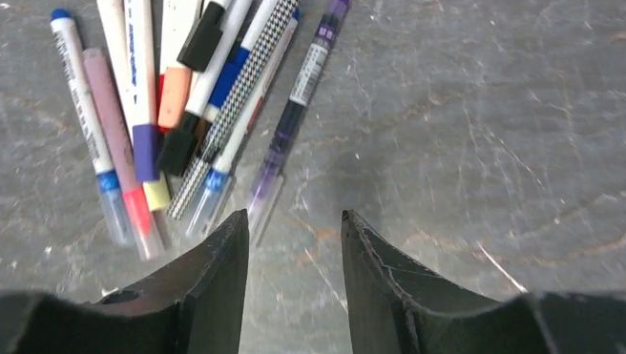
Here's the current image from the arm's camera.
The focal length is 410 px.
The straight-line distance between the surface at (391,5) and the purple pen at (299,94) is 6.4 cm.
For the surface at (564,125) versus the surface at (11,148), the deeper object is the surface at (11,148).
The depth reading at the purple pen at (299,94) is 20.8 cm.
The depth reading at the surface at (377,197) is 21.7 cm.
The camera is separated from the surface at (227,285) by 9.6 cm.
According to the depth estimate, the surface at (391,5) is 20.7 cm from the camera.
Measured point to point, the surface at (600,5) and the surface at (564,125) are 5.8 cm apart.
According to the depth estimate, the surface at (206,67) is 20.4 cm from the camera.
